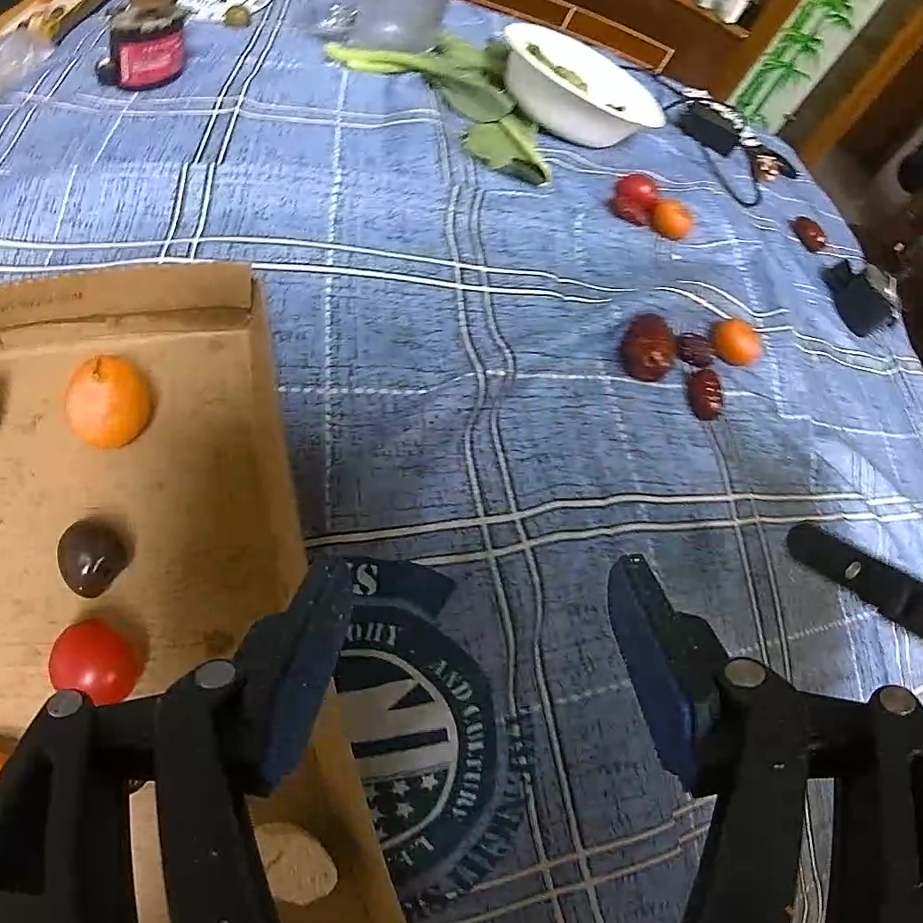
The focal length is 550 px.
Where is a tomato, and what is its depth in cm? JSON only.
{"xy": [90, 660], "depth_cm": 12.4}
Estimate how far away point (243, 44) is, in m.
0.34
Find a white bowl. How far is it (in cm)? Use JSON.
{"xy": [598, 117], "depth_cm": 36.0}
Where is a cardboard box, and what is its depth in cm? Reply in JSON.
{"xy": [204, 495], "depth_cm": 19.0}
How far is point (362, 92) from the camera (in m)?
0.35
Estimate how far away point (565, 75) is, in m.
0.38
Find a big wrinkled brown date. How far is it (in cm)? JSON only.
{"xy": [648, 347], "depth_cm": 28.7}
